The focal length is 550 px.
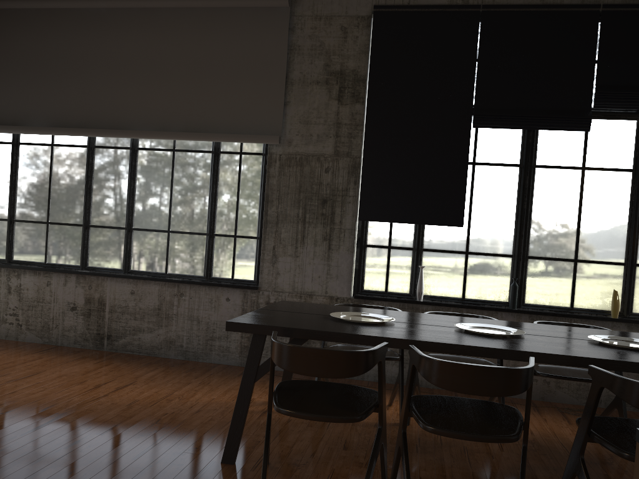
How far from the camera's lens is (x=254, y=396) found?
5.58 m

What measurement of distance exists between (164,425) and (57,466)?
1018 millimetres

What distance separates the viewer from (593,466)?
4.34 meters

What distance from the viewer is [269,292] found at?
6.74m

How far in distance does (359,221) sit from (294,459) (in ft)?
10.8

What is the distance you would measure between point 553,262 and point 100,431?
4944mm

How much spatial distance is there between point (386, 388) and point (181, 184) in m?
3.56

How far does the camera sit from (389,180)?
648 centimetres

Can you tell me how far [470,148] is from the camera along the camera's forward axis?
640cm

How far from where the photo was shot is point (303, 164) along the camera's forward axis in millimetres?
6643

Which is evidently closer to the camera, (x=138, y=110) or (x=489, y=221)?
(x=489, y=221)

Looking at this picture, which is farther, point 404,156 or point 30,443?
point 404,156

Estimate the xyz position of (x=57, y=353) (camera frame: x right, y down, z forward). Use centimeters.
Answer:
(-322, 119, 679)

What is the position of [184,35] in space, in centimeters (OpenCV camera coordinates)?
(-167, -273, 683)

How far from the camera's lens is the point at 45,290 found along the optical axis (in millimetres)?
7276

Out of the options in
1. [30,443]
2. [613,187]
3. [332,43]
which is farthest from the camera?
[332,43]

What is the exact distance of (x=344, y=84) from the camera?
258 inches

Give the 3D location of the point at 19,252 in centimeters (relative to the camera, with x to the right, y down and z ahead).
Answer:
(-405, -6, 745)

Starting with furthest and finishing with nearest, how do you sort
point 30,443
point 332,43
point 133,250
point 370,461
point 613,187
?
point 133,250
point 332,43
point 613,187
point 30,443
point 370,461

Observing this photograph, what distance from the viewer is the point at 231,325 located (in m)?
3.87

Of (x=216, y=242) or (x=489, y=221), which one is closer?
(x=489, y=221)

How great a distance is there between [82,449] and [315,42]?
5018 millimetres

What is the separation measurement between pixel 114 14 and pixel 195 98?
155 centimetres
